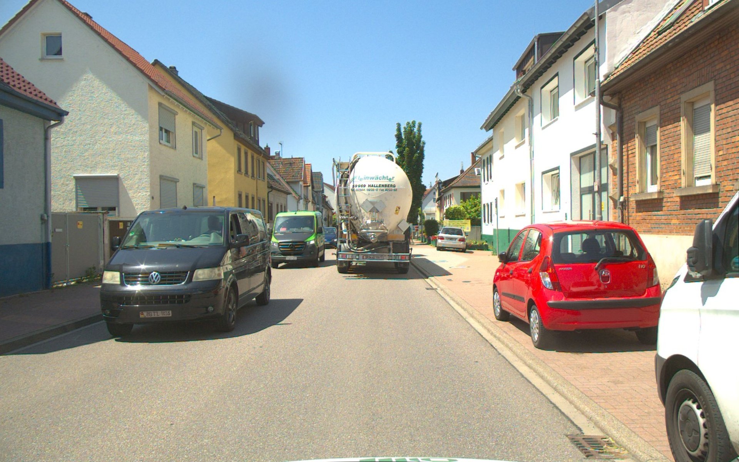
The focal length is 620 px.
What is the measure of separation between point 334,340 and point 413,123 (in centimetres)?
4034

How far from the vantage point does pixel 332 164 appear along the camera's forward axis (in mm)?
19156

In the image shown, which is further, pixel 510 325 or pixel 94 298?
pixel 94 298

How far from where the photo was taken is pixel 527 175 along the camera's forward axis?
24.1 meters

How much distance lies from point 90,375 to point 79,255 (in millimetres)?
12459

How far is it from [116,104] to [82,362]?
17875 mm

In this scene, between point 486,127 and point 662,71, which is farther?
point 486,127

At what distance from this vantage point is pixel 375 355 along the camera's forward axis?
771 cm

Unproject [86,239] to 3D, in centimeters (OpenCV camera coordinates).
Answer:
(-858, 34, 1847)

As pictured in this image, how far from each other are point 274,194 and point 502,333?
44613 millimetres

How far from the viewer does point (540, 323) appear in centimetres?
796

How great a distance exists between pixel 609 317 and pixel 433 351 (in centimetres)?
217

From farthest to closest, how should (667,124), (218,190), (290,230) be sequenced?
(218,190) > (290,230) > (667,124)

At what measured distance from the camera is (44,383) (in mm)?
6579

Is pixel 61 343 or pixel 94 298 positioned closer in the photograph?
pixel 61 343

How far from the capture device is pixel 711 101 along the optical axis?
35.5 ft

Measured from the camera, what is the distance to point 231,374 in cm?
670

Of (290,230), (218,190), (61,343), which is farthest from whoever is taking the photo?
(218,190)

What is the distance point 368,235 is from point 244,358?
11954 mm

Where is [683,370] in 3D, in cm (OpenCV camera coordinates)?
(201, 89, 406)

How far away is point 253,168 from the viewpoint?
144ft

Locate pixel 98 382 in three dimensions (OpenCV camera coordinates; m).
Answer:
(-2.91, 1.56, 6.52)

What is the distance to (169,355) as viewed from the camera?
7.88 meters
